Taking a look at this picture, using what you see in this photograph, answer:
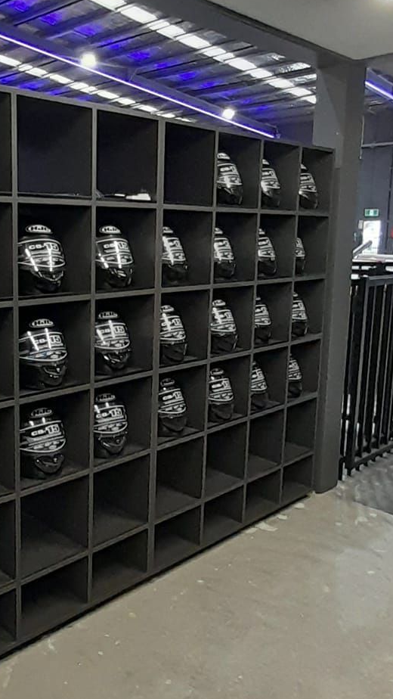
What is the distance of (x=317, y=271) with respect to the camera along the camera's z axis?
390 centimetres

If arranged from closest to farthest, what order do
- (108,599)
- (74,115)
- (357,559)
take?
(74,115)
(108,599)
(357,559)

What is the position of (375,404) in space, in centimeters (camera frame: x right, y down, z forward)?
(126, 37, 479)

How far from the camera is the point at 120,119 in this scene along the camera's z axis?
2.58 m

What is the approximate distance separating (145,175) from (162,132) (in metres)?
0.19

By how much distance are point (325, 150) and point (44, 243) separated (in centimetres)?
210

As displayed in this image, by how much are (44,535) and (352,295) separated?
8.24 feet

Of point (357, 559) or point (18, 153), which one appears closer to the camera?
point (18, 153)

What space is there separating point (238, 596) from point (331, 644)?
0.45 metres

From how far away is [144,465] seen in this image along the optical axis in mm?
2887

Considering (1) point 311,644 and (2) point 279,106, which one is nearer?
(1) point 311,644

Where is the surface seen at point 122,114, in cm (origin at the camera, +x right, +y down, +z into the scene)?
(-31, -96, 252)

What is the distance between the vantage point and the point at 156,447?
9.45ft

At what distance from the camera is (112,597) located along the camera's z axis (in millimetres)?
2819

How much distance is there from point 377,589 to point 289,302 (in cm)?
149

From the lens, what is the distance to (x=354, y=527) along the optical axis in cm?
372

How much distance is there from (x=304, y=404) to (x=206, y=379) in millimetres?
1168

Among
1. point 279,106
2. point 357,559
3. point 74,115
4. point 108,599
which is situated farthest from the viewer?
point 279,106

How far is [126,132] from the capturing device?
8.90 ft

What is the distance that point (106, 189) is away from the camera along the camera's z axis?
2.85m

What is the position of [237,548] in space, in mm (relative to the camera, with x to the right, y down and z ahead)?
(193, 1010, 3374)

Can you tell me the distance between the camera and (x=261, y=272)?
139 inches

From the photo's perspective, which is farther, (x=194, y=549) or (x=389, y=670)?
(x=194, y=549)
